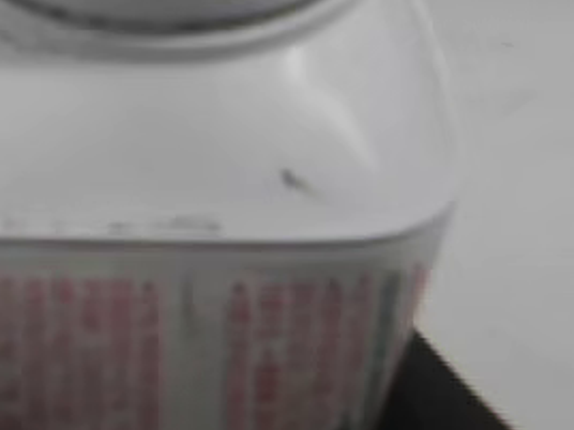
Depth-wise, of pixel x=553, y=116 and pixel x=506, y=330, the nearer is pixel x=506, y=330.
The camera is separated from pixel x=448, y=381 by 11 centimetres.
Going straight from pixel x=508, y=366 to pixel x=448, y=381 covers 10 centimetres.
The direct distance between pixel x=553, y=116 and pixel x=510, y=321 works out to 8 centimetres.
